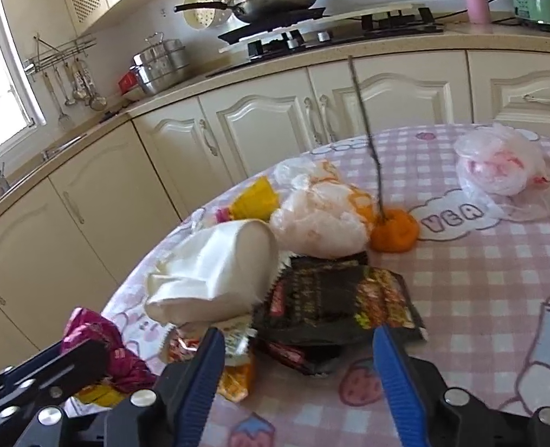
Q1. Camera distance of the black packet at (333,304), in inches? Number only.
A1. 6.8

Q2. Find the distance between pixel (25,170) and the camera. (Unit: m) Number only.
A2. 1.287

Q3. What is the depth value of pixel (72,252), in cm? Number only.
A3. 104.8

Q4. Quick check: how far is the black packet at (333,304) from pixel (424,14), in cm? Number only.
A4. 100.2

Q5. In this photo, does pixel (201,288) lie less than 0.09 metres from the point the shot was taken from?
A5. No

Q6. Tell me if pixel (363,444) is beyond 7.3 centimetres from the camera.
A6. Yes

